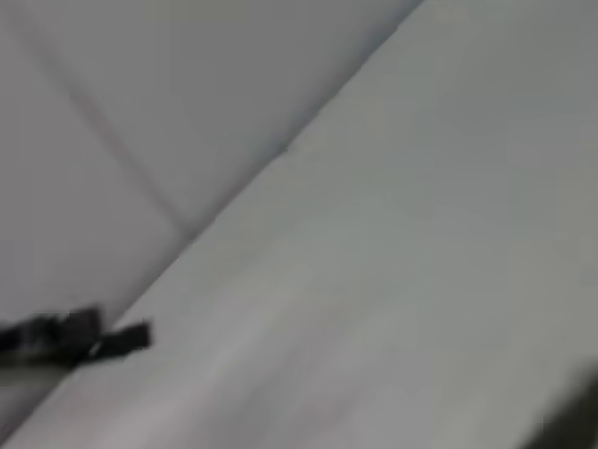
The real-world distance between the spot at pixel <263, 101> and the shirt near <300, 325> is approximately 38.3 centimeters.
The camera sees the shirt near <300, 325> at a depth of 58.8 centimeters.
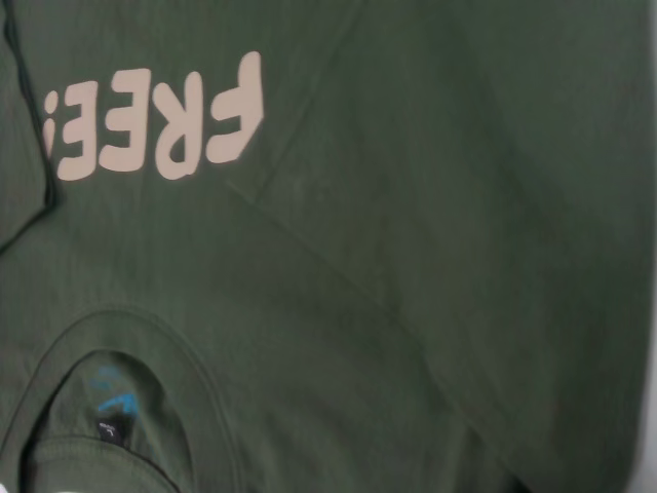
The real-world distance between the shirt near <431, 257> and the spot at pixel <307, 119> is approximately 8.3 centimeters.
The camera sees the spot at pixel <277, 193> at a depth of 26.2 centimeters.
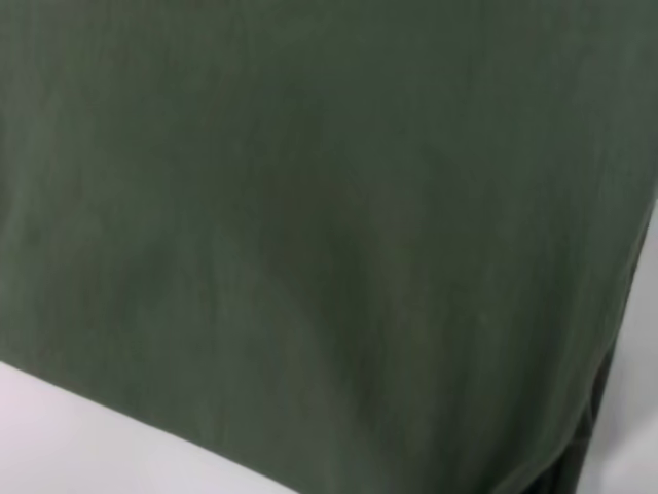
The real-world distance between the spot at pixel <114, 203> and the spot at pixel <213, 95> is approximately 6.3 centimeters.
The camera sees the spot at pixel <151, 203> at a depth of 23.9 centimeters.
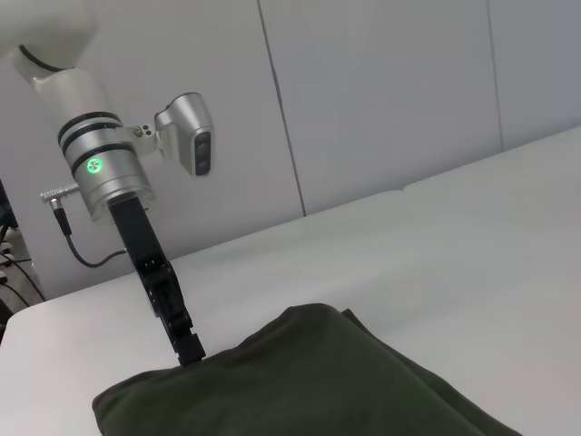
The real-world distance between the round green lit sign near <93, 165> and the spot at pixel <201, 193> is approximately 42.0 centimeters.
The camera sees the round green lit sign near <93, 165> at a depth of 41.2 centimeters.
